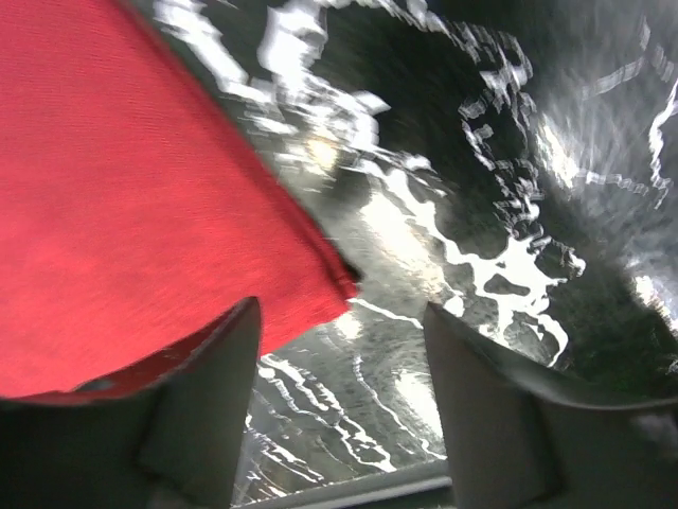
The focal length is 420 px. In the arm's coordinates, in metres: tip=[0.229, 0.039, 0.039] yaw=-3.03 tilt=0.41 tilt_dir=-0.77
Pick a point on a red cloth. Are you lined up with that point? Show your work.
Red cloth: at (144, 220)
Spot straight below the gripper: (361, 261)
Offset right in the picture: about -0.106 m
Offset up in the picture: about 0.007 m
Picture right, in the arm's axes = (cos(yaw), sin(yaw)) = (cos(-3.03), sin(-3.03)) = (-0.994, -0.111)
Picture up, in the arm's axes = (-sin(yaw), cos(yaw)) = (0.111, -0.994)
Move = offset right * picture right + offset up * picture up = -0.106 * (-0.994, -0.111) + 0.007 * (0.111, -0.994) = (0.106, 0.005) m
New position = tip + move = (0.229, 0.039) + (0.106, 0.005) = (0.335, 0.044) m
Distance to move = sqrt(0.106^2 + 0.005^2) = 0.106 m
Lined up (within 0.02 m)? 0.106 >= 0.02, so no
